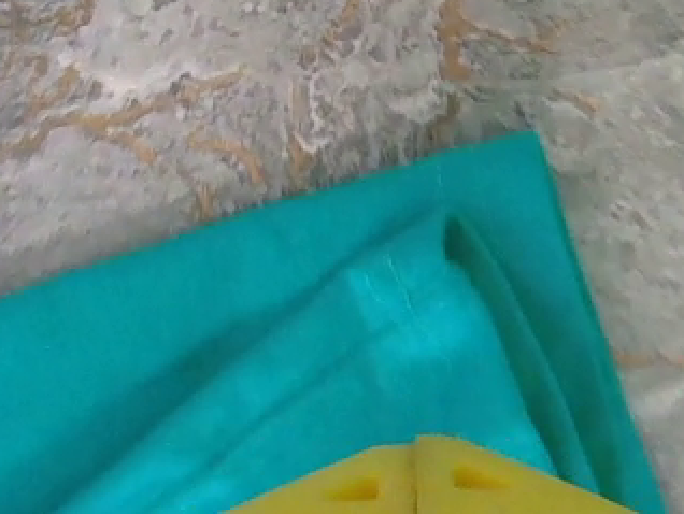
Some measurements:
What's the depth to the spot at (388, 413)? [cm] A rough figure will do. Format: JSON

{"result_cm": 15}

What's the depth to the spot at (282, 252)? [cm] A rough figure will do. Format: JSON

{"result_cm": 15}

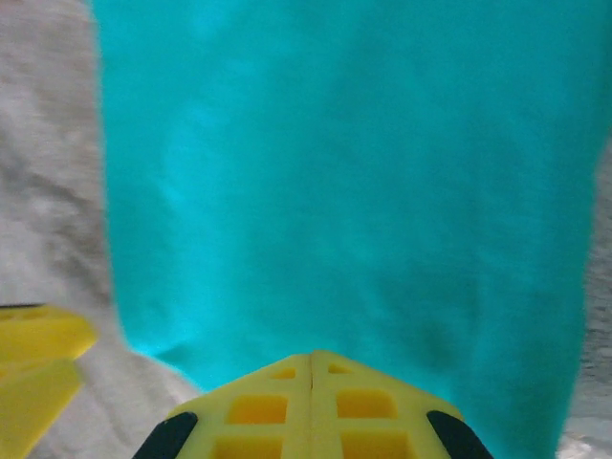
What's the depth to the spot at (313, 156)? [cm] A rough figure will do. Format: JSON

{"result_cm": 13}

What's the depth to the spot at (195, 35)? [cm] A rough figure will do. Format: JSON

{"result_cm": 15}

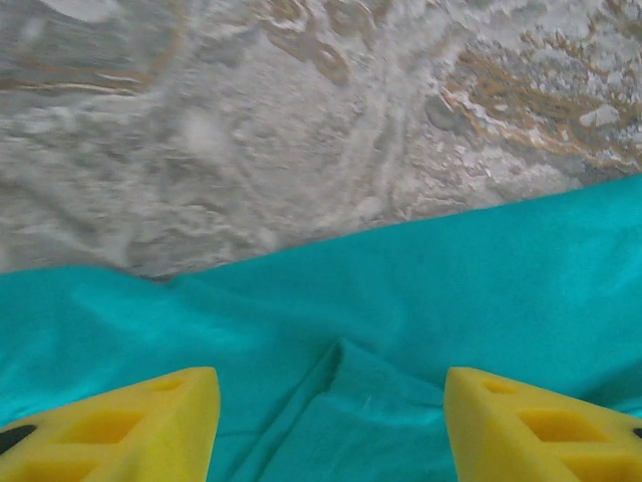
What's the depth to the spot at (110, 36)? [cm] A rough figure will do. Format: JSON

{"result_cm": 15}

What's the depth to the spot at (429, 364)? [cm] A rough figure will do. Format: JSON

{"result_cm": 14}

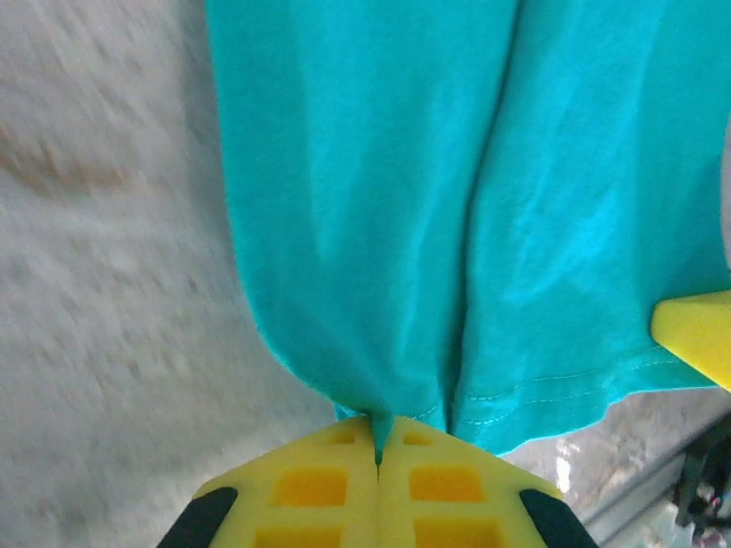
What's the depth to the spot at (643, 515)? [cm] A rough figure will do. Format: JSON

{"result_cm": 28}

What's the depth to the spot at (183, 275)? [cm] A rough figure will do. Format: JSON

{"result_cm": 8}

